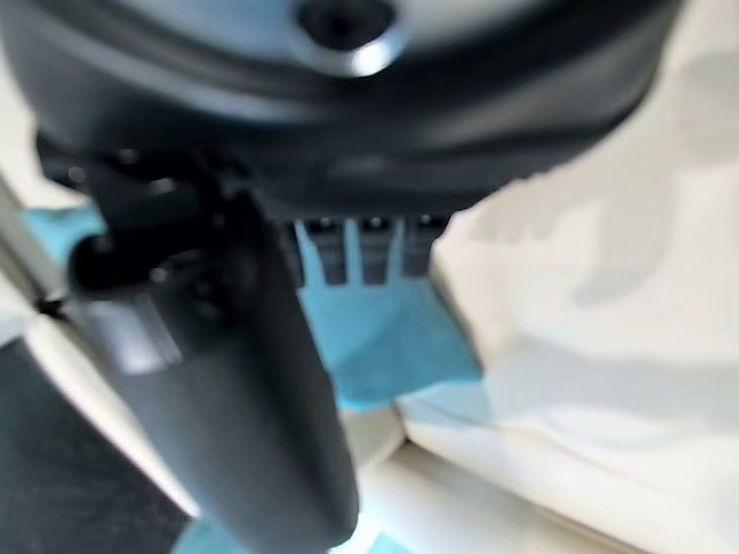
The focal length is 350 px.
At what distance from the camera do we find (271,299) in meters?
0.066

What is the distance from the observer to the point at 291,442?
0.241 feet

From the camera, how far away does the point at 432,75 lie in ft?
0.152

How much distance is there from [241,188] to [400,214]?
33 millimetres

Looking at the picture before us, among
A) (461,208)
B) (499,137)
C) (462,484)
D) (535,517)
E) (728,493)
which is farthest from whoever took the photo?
(462,484)

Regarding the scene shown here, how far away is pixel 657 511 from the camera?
39.5 cm

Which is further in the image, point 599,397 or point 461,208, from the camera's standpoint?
point 599,397

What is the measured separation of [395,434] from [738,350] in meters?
0.520

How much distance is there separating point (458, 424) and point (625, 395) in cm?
27.2

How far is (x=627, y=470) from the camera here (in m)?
0.389

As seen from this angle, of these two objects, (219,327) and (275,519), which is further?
(275,519)

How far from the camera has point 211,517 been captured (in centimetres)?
8.0

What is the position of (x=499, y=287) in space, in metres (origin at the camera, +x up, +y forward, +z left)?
(0.001, 0.362, -0.136)

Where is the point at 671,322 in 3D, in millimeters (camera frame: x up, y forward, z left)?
(-27, 275, -239)

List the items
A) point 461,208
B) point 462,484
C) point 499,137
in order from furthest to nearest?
point 462,484 → point 461,208 → point 499,137

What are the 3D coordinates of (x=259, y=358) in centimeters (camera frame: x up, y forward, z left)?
(-1.3, 6.4, 2.0)

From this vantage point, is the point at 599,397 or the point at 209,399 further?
the point at 599,397

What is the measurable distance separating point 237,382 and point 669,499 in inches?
20.28

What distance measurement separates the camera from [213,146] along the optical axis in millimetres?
52

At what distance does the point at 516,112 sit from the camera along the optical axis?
0.166 feet

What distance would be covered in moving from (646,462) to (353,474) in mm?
425

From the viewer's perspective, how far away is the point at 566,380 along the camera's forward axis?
37.4 cm

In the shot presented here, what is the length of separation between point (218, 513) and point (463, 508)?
63.2cm
